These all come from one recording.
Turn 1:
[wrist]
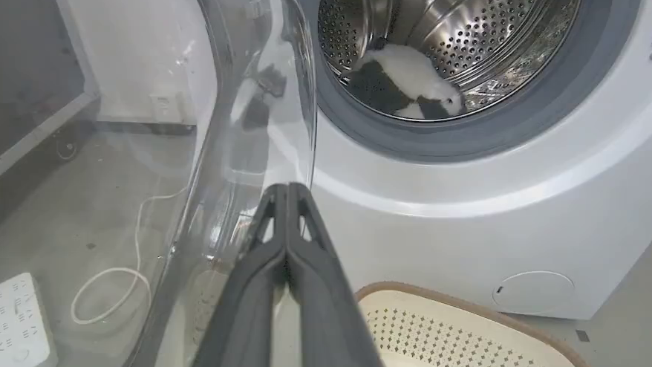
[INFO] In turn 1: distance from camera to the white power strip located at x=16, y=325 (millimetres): 605
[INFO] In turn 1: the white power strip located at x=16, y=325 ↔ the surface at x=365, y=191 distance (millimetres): 673
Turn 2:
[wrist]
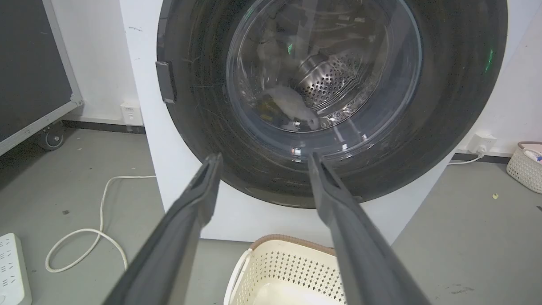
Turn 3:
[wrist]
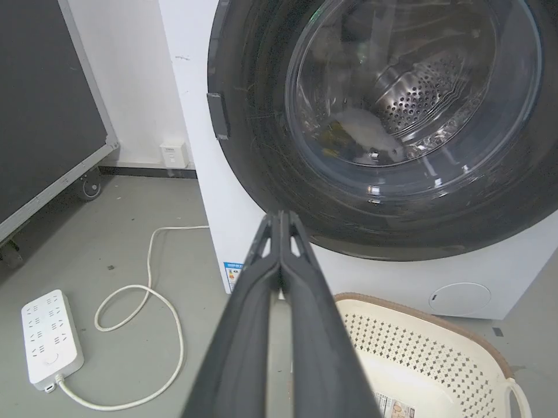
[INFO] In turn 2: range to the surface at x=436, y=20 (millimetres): 281
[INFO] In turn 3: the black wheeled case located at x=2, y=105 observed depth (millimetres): 711
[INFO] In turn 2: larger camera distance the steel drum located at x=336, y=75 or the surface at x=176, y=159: surface at x=176, y=159
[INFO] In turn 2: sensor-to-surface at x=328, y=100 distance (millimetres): 413
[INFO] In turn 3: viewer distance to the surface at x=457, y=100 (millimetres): 377
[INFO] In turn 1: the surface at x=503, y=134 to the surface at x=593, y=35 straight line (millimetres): 133
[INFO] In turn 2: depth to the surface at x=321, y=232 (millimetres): 576
